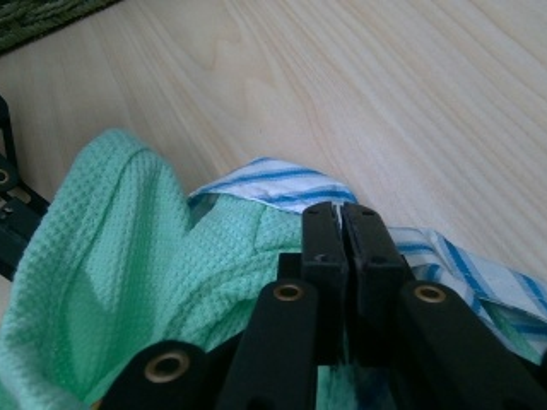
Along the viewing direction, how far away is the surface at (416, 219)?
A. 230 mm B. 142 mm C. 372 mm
B
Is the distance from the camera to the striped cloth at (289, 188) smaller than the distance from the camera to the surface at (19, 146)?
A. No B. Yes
B
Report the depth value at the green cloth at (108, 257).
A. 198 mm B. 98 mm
B
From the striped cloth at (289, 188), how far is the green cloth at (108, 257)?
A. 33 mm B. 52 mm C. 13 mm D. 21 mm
B
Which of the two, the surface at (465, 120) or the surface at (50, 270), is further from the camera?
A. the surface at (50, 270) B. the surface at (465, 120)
B
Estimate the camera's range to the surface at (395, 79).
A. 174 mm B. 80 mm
A
